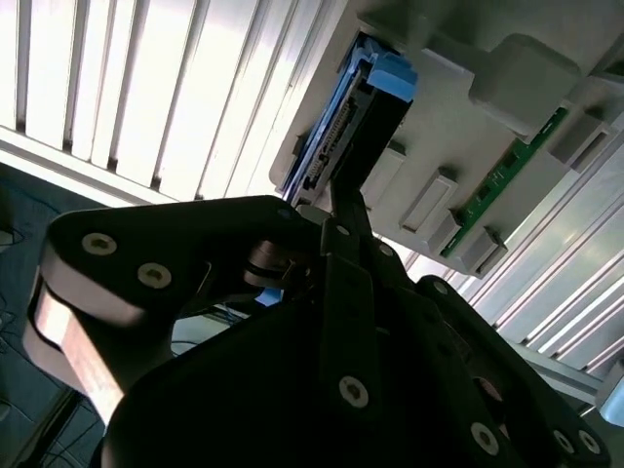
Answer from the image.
Q: please estimate depth for the spot at pixel [272, 362]
A: around 7.2 cm
Q: Work out how far the spot at pixel [307, 50] is from the camera's viewpoint.
A: around 27.3 cm
Q: Give the depth of the spot at pixel [312, 106] relative to the camera.
A: around 28.6 cm
Q: Tell me the distance from the viewpoint to the spot at pixel [622, 156].
A: around 28.9 cm
Q: Quick one: depth of the spot at pixel [427, 229]?
A: around 32.4 cm
Q: If I'm looking through this camera, how far away is the spot at pixel [613, 168]?
A: around 29.4 cm
